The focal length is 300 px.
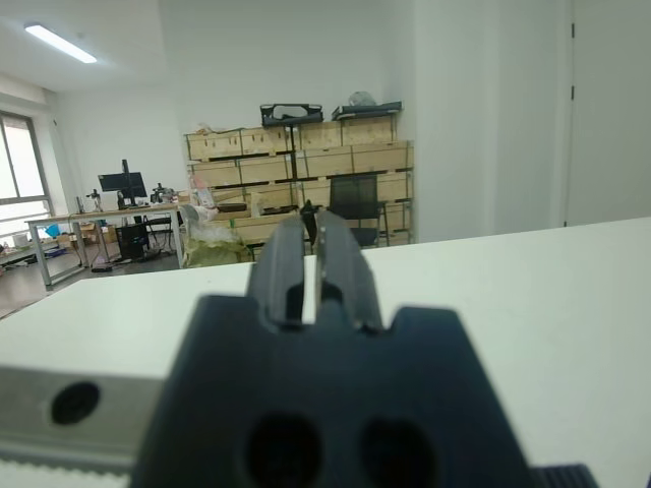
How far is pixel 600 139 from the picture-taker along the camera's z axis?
2023mm

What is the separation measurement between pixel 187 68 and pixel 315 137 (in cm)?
154.3

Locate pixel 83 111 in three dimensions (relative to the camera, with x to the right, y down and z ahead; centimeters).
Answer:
(-353.4, -212.6, 470.4)

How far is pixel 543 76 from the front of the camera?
2244 mm

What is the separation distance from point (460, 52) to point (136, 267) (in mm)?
3733

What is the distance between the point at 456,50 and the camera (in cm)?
225.1

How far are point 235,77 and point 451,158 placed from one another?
7.299 feet

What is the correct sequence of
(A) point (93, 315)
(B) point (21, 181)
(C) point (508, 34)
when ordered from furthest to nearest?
(B) point (21, 181), (C) point (508, 34), (A) point (93, 315)

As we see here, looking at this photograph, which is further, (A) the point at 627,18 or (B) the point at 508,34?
(B) the point at 508,34

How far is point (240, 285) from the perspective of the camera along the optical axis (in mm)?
528

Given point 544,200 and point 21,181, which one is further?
point 21,181

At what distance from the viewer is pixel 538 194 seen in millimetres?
2437

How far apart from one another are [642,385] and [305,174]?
247.6 centimetres

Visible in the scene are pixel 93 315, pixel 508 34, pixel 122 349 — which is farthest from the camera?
pixel 508 34

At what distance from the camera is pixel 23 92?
4411mm

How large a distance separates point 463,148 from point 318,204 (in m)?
1.240

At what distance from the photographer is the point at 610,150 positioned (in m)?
1.958

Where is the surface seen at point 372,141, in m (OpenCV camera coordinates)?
(0.609, -0.969, 2.799)

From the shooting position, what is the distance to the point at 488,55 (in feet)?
7.354

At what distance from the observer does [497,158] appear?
2.401 m

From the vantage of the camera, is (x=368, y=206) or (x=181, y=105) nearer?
(x=368, y=206)

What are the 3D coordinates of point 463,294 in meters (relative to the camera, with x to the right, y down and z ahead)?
(0.205, 0.064, 0.395)

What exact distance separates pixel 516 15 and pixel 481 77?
48.5 centimetres
